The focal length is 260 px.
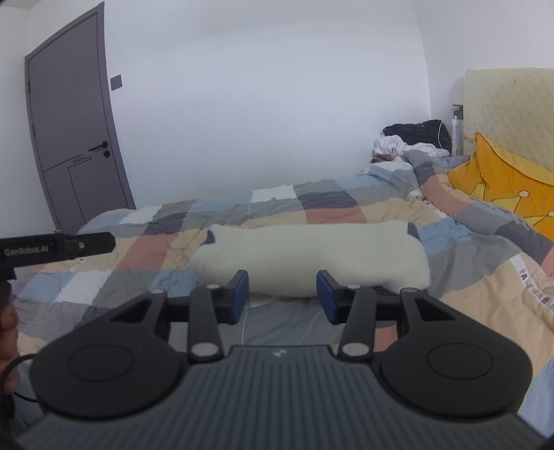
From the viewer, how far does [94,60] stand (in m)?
1.129

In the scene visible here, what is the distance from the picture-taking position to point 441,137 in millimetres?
1171

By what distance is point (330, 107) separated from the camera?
131.1 cm

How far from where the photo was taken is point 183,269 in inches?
20.50

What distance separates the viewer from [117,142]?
1351 millimetres

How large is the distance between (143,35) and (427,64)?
1.747 meters

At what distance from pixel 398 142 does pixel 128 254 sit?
1.286 meters

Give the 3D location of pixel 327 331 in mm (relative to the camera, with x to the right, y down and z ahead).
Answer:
(63, 158, 330)

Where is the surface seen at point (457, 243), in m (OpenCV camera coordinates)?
(0.368, 0.056, 0.451)

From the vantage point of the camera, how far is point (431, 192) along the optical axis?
683 millimetres

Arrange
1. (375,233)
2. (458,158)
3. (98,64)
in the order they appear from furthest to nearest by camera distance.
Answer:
1. (98,64)
2. (458,158)
3. (375,233)

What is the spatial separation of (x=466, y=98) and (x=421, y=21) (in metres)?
0.676

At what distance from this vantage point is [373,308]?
0.077 metres

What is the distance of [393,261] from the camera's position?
1.229 feet

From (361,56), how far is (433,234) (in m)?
1.164

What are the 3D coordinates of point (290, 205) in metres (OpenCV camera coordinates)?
(0.026, -0.036, 0.801)

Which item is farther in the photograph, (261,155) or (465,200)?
(261,155)

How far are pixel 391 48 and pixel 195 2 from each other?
1.175m

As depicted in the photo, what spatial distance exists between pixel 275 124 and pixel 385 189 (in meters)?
0.769

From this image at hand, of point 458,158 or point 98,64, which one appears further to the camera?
point 98,64

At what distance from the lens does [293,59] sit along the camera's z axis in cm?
120.9

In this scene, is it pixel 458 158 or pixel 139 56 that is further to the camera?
pixel 139 56

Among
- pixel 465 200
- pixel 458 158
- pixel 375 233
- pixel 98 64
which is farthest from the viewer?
pixel 98 64
